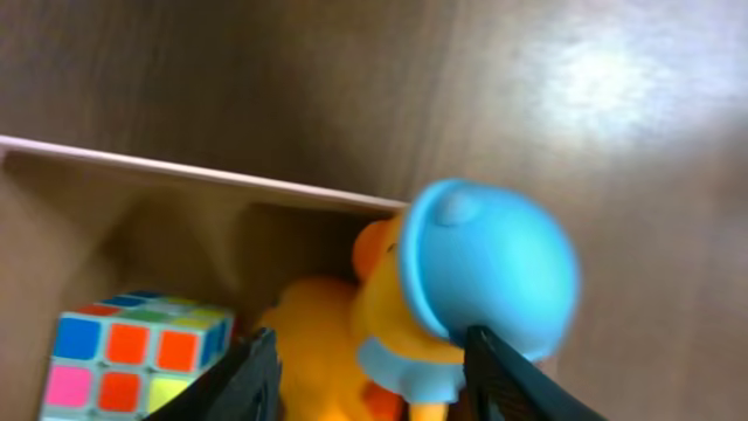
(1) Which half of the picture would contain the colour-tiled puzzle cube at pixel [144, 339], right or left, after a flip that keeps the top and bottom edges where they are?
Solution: right
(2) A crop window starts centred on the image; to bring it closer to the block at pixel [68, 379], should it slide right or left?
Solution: left
